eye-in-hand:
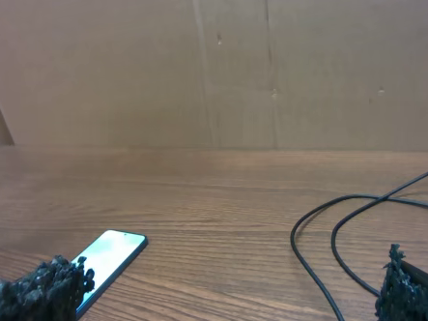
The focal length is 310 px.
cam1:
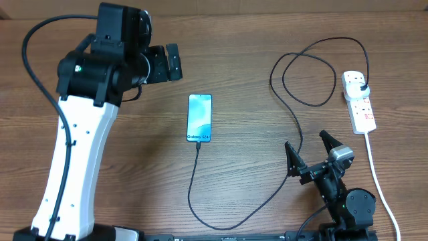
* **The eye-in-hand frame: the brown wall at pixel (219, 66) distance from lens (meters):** 0.631
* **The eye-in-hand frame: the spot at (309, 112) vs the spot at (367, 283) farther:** spot at (309, 112)
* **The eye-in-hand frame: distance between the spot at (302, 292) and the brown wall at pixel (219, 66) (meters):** 0.460
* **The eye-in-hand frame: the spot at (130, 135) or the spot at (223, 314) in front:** spot at (223, 314)
